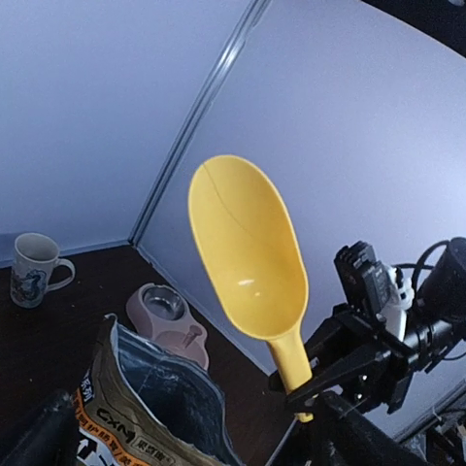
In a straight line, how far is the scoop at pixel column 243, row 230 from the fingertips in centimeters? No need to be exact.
13
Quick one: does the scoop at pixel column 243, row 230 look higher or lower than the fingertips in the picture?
higher
